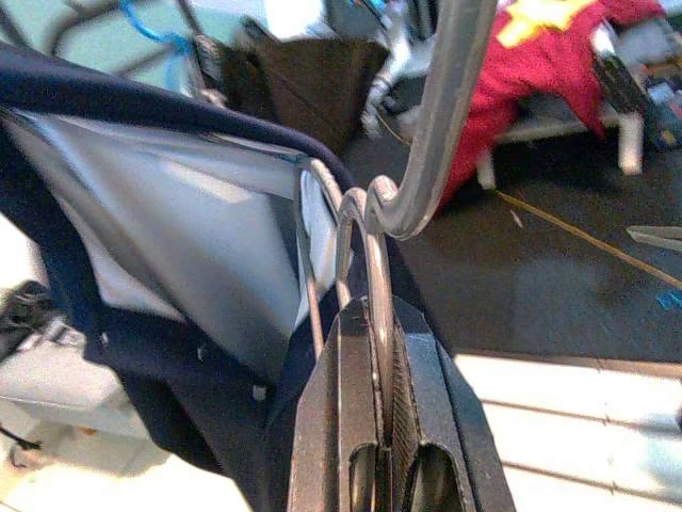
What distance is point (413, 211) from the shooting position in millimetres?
71

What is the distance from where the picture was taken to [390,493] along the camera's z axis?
0.227 ft

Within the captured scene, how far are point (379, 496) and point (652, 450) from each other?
97.4 cm

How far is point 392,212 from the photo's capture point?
0.077m

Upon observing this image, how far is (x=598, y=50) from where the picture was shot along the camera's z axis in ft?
3.595

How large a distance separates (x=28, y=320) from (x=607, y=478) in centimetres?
132.1

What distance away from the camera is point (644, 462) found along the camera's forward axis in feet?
2.574

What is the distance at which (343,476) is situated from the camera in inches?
2.43

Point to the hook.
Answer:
[441, 116]

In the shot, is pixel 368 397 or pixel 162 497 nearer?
pixel 368 397

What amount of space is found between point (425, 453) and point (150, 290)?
0.185 m

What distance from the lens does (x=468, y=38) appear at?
2.16 inches

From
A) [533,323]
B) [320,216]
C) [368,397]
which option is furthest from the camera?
[533,323]

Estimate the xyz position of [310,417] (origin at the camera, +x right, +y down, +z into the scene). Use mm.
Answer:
(-5, 27, 71)

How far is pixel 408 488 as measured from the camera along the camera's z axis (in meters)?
0.067

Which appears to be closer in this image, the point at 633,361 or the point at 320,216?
the point at 320,216

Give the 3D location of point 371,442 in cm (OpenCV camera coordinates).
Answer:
(0.5, 2.9, 6.6)

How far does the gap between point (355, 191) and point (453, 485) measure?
0.072m
